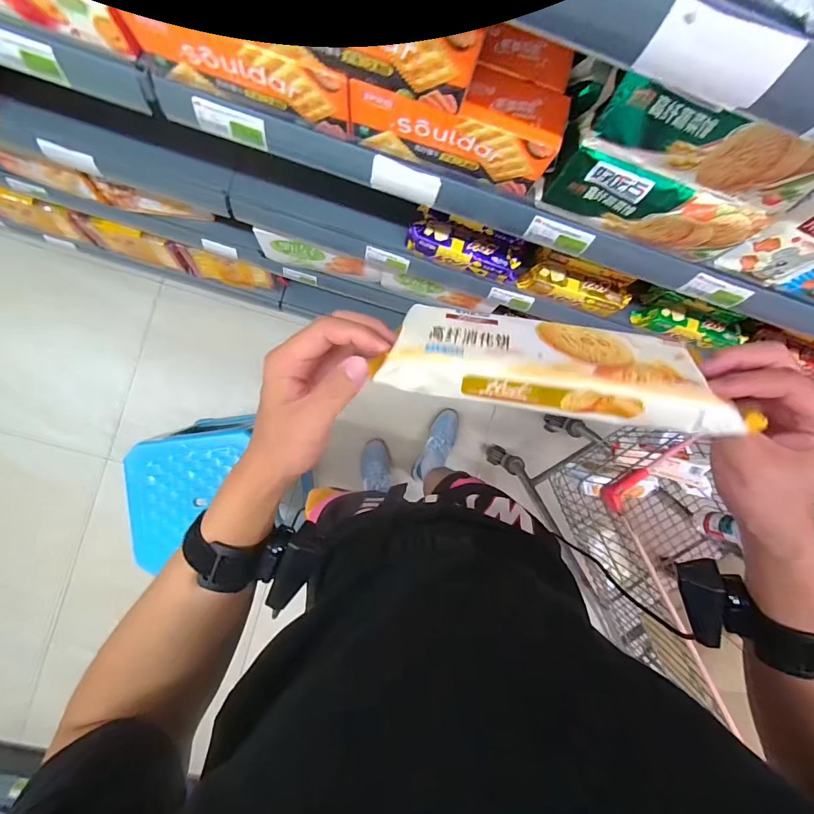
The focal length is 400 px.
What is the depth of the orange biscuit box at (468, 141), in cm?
42.4
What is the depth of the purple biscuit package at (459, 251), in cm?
68.2
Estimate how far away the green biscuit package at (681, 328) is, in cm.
71.1
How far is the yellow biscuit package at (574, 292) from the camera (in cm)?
69.7
